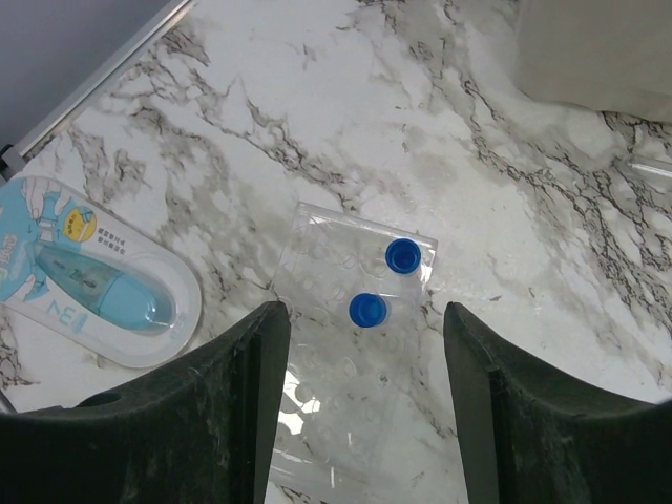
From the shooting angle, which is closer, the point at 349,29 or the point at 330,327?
the point at 330,327

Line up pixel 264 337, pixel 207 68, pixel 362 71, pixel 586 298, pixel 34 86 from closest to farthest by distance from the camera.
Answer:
pixel 264 337 → pixel 586 298 → pixel 362 71 → pixel 207 68 → pixel 34 86

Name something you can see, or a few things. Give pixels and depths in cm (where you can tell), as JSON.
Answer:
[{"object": "clear dimpled tray", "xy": [348, 400]}, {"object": "rigid blister pack", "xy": [80, 273], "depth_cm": 27.2}, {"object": "polished marble desk", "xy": [480, 116], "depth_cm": 26.3}]

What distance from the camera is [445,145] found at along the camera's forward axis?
0.866 ft

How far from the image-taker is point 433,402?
23.9cm

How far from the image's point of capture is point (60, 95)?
0.35 metres

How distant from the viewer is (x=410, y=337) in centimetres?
24.8

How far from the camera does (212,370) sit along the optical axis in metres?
0.09

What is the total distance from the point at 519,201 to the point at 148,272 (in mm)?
221

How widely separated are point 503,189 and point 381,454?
16.1 centimetres

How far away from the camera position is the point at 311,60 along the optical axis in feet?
0.96

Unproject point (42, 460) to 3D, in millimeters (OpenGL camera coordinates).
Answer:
(-30, -21, -49)

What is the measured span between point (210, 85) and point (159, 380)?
0.26m

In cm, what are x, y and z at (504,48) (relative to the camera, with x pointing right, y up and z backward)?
(10.3, 12.4, -26.8)

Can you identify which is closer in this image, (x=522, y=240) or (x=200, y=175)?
(x=522, y=240)

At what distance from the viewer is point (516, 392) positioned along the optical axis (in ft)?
0.24

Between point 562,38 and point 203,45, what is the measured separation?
0.738ft

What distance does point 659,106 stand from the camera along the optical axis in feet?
0.72
